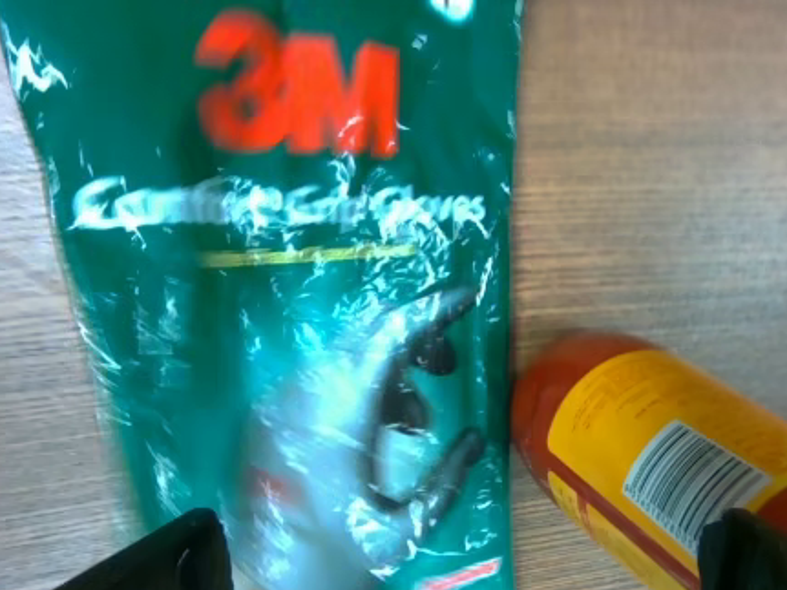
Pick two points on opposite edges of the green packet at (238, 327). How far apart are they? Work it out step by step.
Actual size ≈ 13.6 cm
Edges: (81, 327), (508, 327)
Size in the image = 508 - 81 = 427 px
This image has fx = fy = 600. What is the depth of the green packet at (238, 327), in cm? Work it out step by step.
Distance from the camera = focal length · actual size / size in the image = 600 · 13.6 / 427 = 19.1 cm
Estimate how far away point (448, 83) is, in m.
0.184
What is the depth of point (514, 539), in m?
0.233
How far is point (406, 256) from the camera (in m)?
0.190
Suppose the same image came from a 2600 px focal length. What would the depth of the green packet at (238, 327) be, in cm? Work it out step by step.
Distance from the camera = focal length · actual size / size in the image = 2600 · 13.6 / 427 = 82.8 cm
